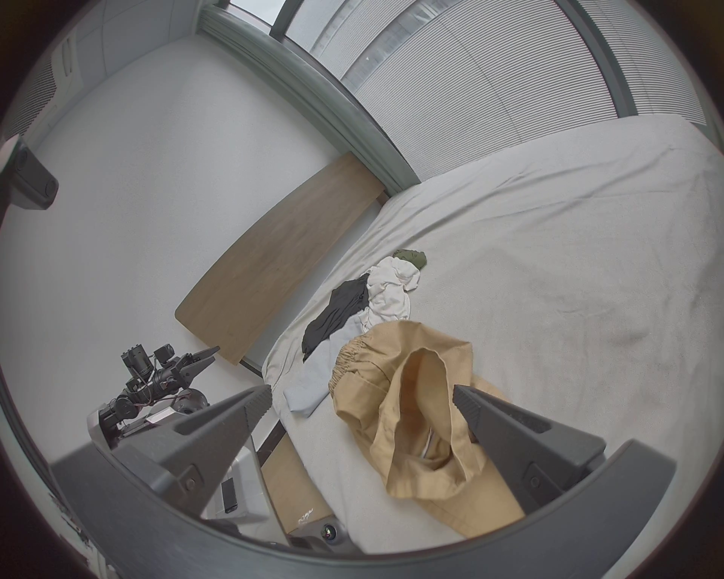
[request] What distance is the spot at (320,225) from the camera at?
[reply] 1101mm
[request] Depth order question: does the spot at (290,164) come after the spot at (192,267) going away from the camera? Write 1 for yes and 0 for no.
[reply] 1
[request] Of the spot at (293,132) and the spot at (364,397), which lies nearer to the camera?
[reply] the spot at (364,397)
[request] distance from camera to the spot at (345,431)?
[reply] 338mm
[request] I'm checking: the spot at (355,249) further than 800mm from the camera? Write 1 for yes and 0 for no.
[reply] 1
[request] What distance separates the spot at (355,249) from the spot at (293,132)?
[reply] 978mm
